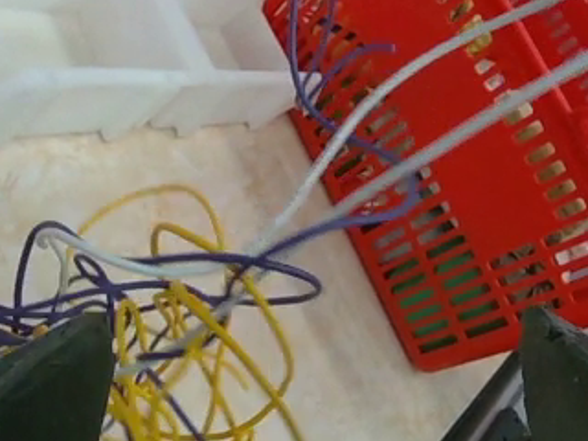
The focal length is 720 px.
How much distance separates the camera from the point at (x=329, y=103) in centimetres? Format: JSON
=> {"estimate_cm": 66.1}
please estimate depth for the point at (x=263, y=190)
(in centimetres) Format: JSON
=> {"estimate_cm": 61.0}
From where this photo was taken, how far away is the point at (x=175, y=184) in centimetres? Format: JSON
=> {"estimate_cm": 53.6}
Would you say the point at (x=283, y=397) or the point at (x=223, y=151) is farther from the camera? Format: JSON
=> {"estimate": "point at (x=223, y=151)"}
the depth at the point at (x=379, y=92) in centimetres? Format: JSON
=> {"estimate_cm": 61.8}
